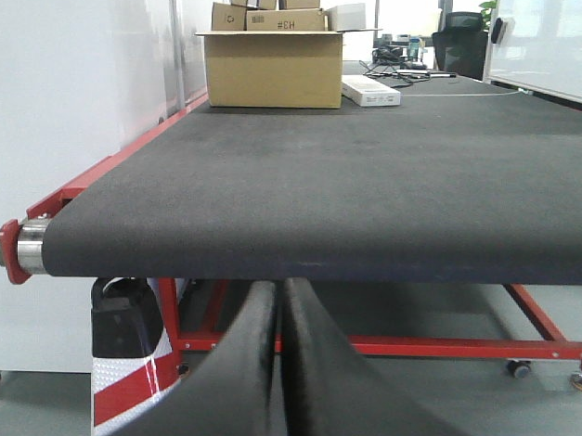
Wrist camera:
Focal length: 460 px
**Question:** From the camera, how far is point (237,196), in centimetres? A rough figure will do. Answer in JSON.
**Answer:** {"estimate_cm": 76}

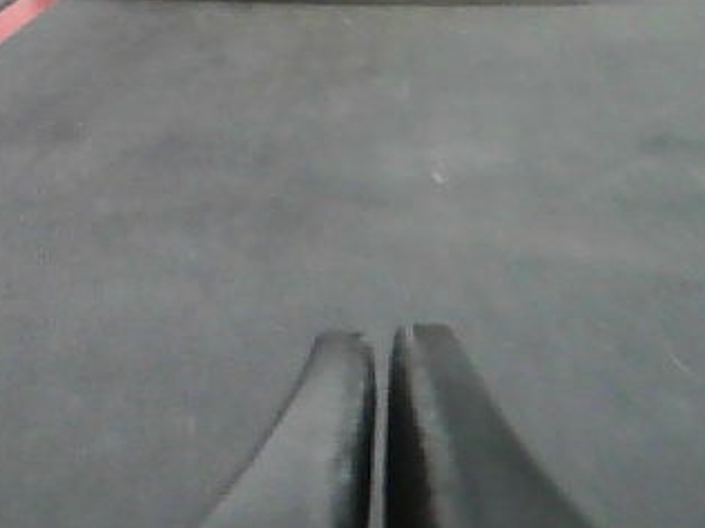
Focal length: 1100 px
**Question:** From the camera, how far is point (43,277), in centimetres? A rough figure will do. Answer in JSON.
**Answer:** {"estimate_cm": 55}

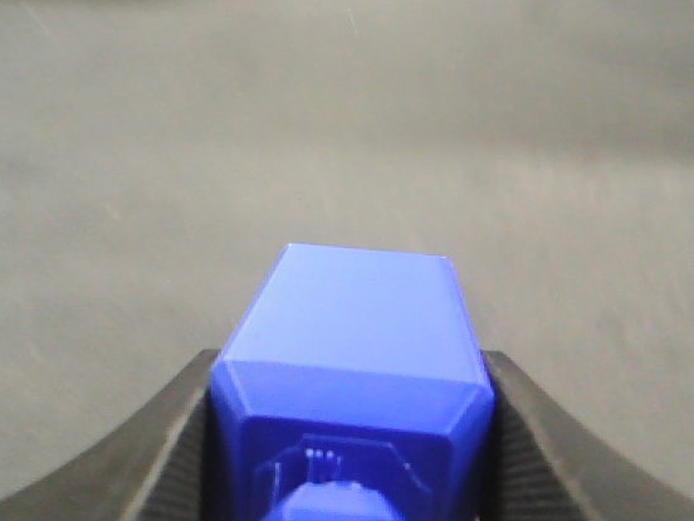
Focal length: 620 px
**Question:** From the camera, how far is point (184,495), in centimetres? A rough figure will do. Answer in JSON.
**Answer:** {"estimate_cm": 9}

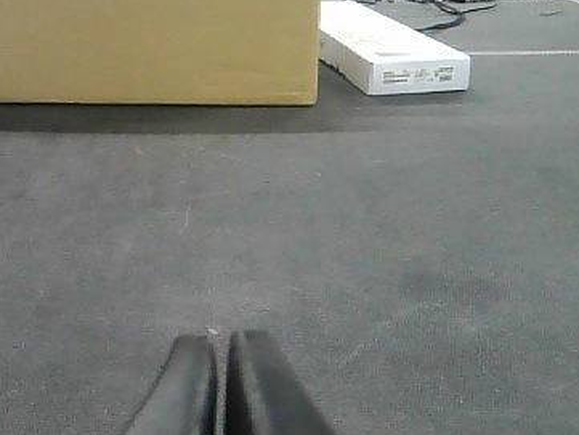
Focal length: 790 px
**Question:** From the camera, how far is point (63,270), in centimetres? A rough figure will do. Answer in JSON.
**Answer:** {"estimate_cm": 56}

